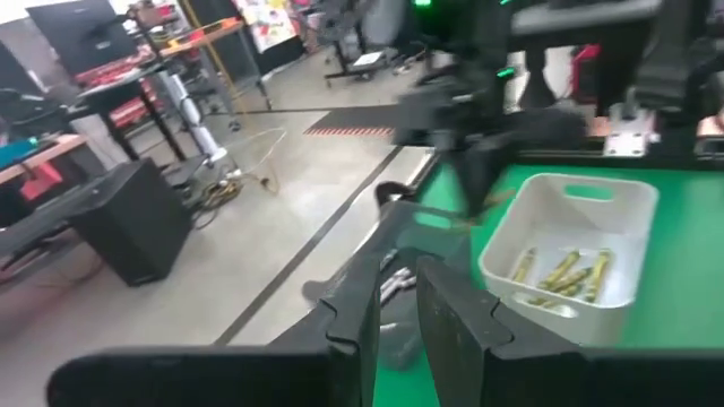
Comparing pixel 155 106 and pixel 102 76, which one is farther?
pixel 155 106

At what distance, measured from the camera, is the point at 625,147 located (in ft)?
1.858

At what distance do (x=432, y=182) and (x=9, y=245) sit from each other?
8.243 ft

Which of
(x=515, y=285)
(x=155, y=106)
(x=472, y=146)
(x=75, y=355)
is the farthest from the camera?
(x=155, y=106)

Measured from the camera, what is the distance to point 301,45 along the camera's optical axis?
19.027ft

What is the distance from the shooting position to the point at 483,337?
6.1cm

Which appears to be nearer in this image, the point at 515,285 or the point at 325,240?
the point at 515,285

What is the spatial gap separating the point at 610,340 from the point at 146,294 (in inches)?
92.29

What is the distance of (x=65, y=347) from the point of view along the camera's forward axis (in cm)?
191.9

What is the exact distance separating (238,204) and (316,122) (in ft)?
4.187

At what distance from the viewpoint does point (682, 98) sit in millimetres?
464

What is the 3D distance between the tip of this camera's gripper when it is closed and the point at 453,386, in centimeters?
4.0

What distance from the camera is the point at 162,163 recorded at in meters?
3.548

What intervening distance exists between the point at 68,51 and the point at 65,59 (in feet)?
0.195

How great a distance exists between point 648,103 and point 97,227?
2354 millimetres

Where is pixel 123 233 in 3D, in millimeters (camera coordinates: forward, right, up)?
(1988, -1321, -145)

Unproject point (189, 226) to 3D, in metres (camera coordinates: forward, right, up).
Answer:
(2.583, -1.244, -0.140)

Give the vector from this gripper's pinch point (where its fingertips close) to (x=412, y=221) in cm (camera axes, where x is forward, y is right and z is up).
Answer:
(41.6, 5.7, -0.1)

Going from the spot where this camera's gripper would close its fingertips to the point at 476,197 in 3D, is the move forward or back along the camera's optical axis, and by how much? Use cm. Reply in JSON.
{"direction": "forward", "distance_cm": 22.7}

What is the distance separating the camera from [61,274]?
2.448m

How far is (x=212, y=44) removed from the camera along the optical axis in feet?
13.046

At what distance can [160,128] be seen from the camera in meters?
3.216

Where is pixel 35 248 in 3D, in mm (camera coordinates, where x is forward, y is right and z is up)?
(2391, -2175, -272)

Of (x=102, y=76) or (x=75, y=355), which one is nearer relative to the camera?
(x=75, y=355)

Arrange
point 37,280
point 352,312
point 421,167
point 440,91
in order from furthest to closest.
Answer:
point 37,280 → point 421,167 → point 440,91 → point 352,312

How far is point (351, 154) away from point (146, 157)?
1382 millimetres

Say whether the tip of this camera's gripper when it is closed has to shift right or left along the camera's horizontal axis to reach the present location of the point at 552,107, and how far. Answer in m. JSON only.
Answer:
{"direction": "right", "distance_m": 0.126}
